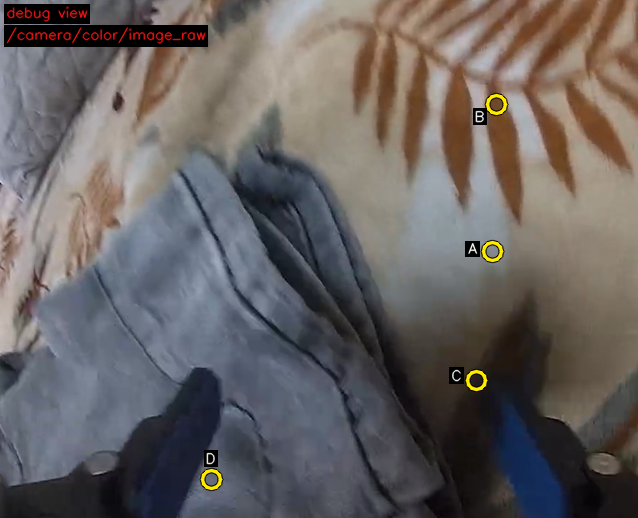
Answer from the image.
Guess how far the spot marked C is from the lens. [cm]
12.5
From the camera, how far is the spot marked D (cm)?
15.5
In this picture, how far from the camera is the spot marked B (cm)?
14.0
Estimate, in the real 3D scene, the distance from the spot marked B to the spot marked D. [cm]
17.5
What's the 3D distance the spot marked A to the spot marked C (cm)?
4.0
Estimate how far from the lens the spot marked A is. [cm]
13.1
